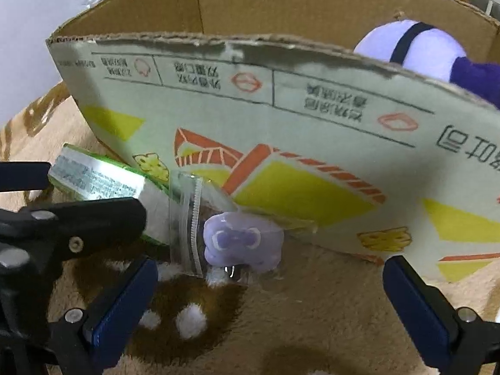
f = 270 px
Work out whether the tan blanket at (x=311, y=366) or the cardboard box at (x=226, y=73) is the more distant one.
The tan blanket
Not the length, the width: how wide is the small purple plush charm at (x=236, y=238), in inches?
1.0 inches
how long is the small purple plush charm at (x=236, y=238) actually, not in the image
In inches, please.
1.5 inches
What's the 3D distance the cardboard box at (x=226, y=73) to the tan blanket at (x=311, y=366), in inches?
5.2 inches
